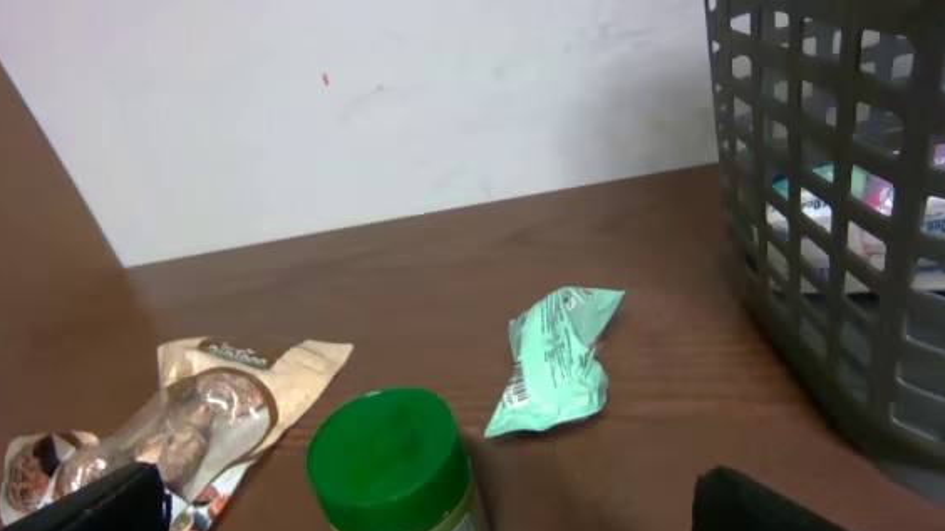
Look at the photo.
A guess about which side of the green-lidded jar the mint packet at (555,391) is on turned out incorrect. Which side was guessed, right or left? Return JSON.
Answer: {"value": "left"}
Which side of the green-lidded jar is the midpoint between the green-lidded jar and the mint packet at (555,391), right or left? Return JSON.
Answer: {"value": "right"}
If the photo is revealed on screen with an upward wipe, which of the mint packet at (555,391) or the green-lidded jar shows up first? Return JSON.
Answer: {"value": "the green-lidded jar"}
